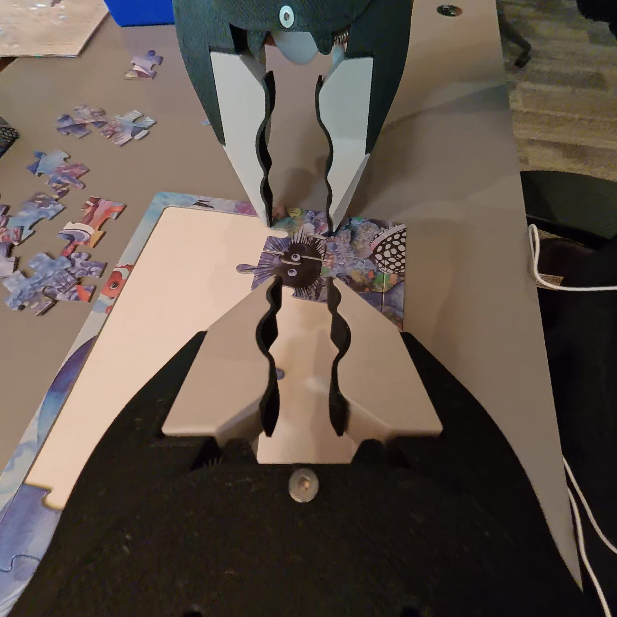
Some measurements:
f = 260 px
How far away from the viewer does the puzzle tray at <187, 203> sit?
0.223 m

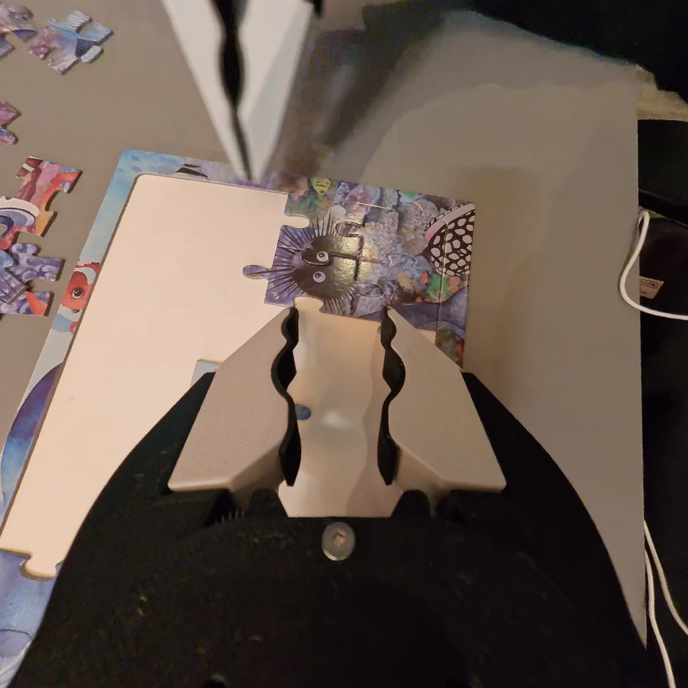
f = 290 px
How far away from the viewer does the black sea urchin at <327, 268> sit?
0.163 m

